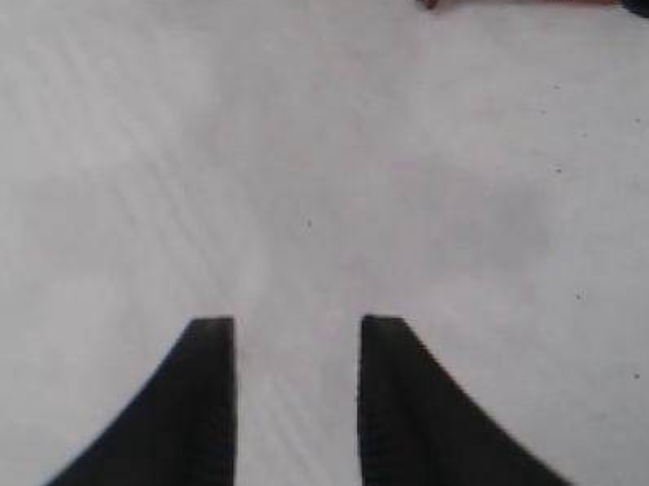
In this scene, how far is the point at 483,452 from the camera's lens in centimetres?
8.3

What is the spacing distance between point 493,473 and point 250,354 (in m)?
0.195

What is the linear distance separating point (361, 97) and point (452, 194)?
0.153 ft

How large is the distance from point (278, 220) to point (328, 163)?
27mm

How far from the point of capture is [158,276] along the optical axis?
0.273 metres

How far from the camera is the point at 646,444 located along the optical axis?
265 millimetres

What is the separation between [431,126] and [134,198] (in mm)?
106

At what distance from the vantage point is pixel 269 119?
28.1 centimetres

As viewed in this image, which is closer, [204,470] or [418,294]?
[204,470]

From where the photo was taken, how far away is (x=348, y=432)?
0.870ft

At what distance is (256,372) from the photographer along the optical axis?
268 mm

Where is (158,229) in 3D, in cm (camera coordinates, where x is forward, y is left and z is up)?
(27.5, 5.7, 0.5)

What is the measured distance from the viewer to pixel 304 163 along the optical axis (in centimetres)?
27.8

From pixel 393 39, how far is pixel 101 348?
147mm

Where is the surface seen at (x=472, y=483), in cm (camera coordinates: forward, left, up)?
(7.7, -1.3, -2.2)

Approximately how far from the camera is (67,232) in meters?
0.275

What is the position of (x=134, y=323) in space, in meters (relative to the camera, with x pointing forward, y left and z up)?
(0.271, 0.064, -0.027)

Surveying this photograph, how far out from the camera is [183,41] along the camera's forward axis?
285 mm

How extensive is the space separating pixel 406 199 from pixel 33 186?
0.427 ft

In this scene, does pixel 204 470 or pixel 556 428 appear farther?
pixel 556 428

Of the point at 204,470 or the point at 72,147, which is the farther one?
the point at 72,147
